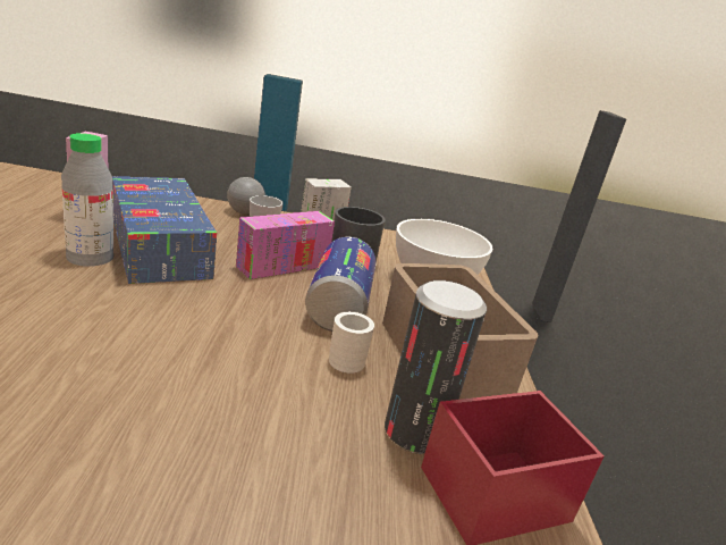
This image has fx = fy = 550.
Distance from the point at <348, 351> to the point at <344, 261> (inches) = 4.6 inches
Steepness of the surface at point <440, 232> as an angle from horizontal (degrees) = 79 degrees
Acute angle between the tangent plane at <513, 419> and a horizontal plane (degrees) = 90 degrees
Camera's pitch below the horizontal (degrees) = 25 degrees
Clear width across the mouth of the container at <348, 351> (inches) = 1.1 inches
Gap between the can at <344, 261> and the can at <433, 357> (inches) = 4.7 inches
